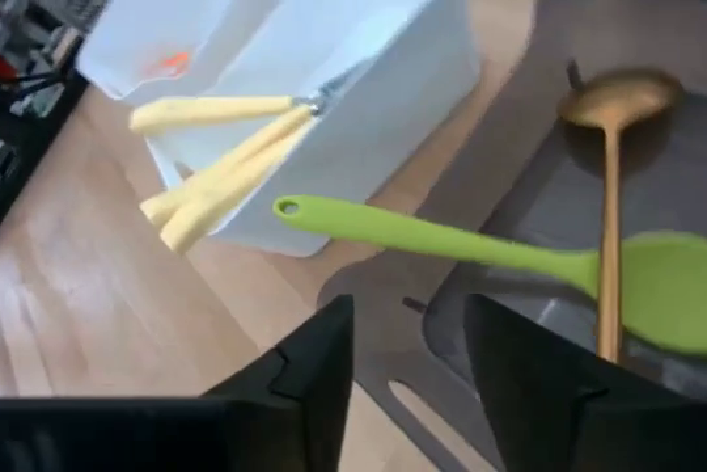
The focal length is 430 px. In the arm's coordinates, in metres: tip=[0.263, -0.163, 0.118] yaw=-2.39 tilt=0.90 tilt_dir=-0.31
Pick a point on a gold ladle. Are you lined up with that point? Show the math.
Gold ladle: pixel (610, 197)
Where the gripper would land if lowered vertically: (520, 360)
Gap right in the picture ≈ 0.052 m
Gap up in the picture ≈ 0.060 m
Picture right, in the arm's axes = (cos(yaw), sin(yaw)) = (cos(-2.39), sin(-2.39)) = (-0.731, -0.683)
Picture up, in the arm's axes = (-sin(yaw), cos(yaw)) = (0.683, -0.731)
Move = gap right * picture right + gap up * picture up = 0.052 * (-0.731, -0.683) + 0.060 * (0.683, -0.731) = (0.003, -0.079) m
Goal = tip + move = (0.263, -0.163) + (0.003, -0.079) = (0.266, -0.242) m
Distance to move = sqrt(0.003^2 + (-0.079)^2) = 0.079 m
Lined up (within 0.02 m)? 0.079 >= 0.02, so no
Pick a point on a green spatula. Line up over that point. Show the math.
Green spatula: pixel (471, 247)
Where the gripper would land if lowered vertically: (520, 360)
Gap right in the picture ≈ -0.001 m
Gap up in the picture ≈ 0.041 m
Picture right, in the arm's axes = (cos(yaw), sin(yaw)) = (cos(-2.39), sin(-2.39)) = (-0.731, -0.683)
Picture up, in the arm's axes = (-sin(yaw), cos(yaw)) = (0.683, -0.731)
Move = gap right * picture right + gap up * picture up = -0.001 * (-0.731, -0.683) + 0.041 * (0.683, -0.731) = (0.029, -0.029) m
Goal = tip + move = (0.263, -0.163) + (0.029, -0.029) = (0.292, -0.192) m
Distance to move = sqrt(0.029^2 + (-0.029)^2) = 0.041 m
Already lined up (within 0.02 m)? 0.041 >= 0.02, so no
